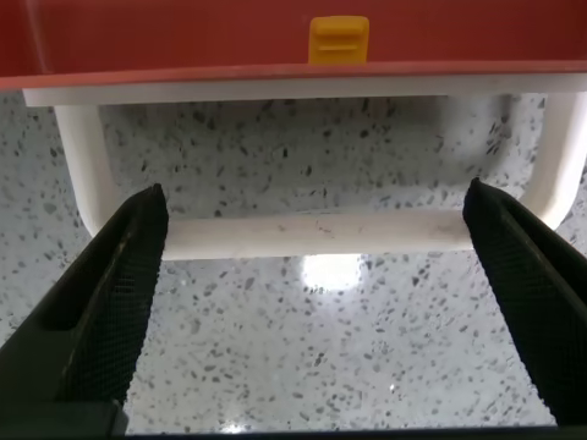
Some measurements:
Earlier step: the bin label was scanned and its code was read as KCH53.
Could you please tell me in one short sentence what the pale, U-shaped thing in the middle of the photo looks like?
It looks like a white loop handle.

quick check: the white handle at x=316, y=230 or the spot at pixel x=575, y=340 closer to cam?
The spot at pixel x=575, y=340.

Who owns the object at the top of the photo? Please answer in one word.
Unknown

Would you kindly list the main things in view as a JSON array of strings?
["red object", "yellow tab", "white loop", "speckled surface", "black gripper fingers"]

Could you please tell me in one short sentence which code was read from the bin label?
The code read from the bin label was KCH53.

